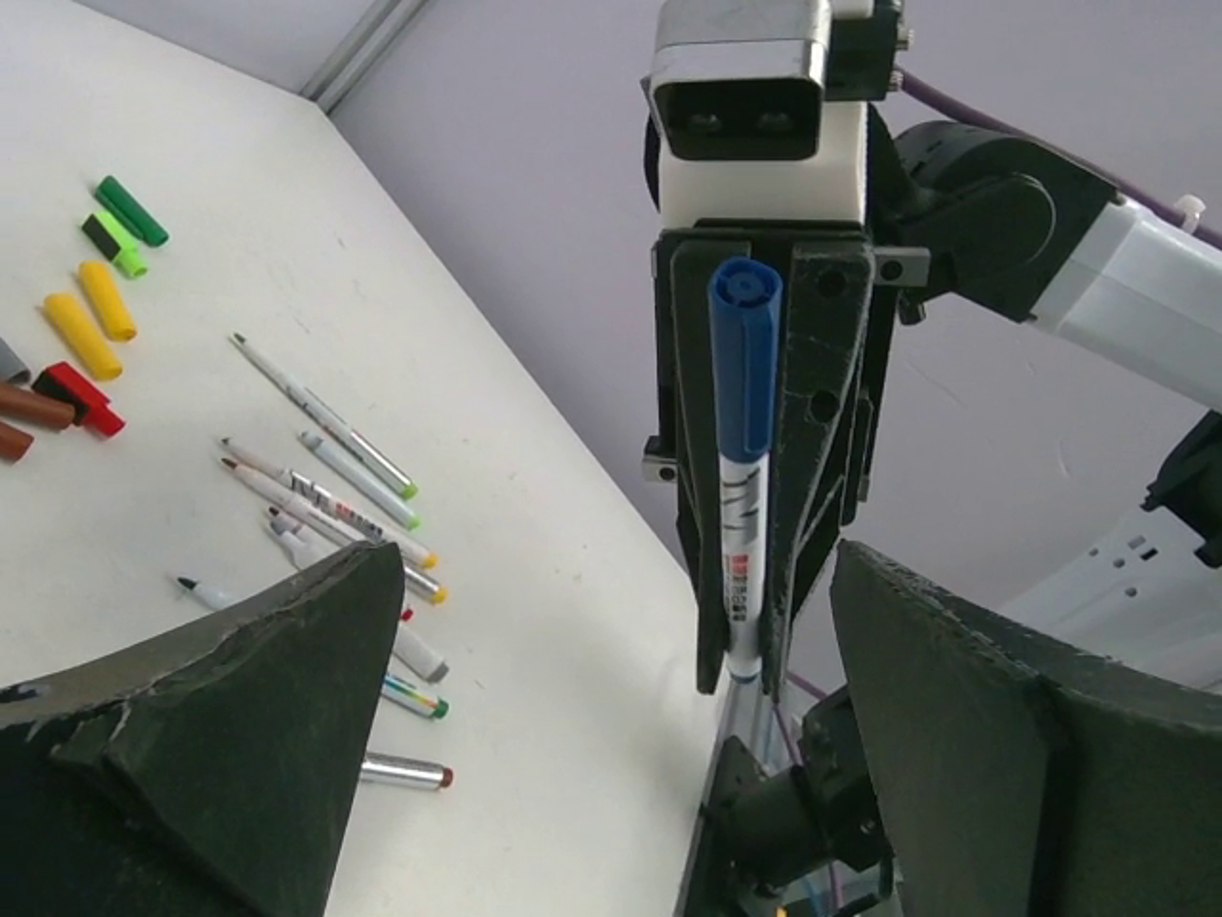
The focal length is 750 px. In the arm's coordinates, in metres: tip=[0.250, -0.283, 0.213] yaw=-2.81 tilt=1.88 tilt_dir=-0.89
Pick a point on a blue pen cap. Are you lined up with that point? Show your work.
Blue pen cap: at (745, 287)
Spot straight below the gripper: below the picture
Gap right in the picture ≈ -0.023 m
Gap up in the picture ≈ 0.000 m
Picture right, in the arm's axes = (cos(yaw), sin(yaw)) = (cos(-2.81), sin(-2.81)) = (-0.946, -0.326)
Picture up, in the arm's axes = (-sin(yaw), cos(yaw)) = (0.326, -0.946)
Move = gap right × picture right + gap up × picture up = -0.023 × (-0.946, -0.326) + 0.000 × (0.326, -0.946) = (0.022, 0.007) m
Goal = tip + move = (0.250, -0.283) + (0.022, 0.007) = (0.272, -0.276) m
Length of the move = √(0.022² + 0.007²) = 0.023 m
Lined up (within 0.02 m)? 0.023 ≥ 0.02, so no
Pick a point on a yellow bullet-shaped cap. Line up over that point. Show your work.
Yellow bullet-shaped cap: at (62, 306)
Spot straight below the gripper: below the picture
Gap right in the picture ≈ -0.176 m
Gap up in the picture ≈ 0.194 m
Picture right, in the arm's axes = (cos(yaw), sin(yaw)) = (cos(-2.81), sin(-2.81)) = (-0.946, -0.326)
Picture up, in the arm's axes = (-sin(yaw), cos(yaw)) = (0.326, -0.946)
Move = gap right × picture right + gap up × picture up = -0.176 × (-0.946, -0.326) + 0.194 × (0.326, -0.946) = (0.230, -0.126) m
Goal = tip + move = (0.250, -0.283) + (0.230, -0.126) = (0.480, -0.409) m
Length of the move = √(0.230² + (-0.126)²) = 0.262 m
Lined up before the move (within 0.02 m)? 0.262 ≥ 0.02, so no
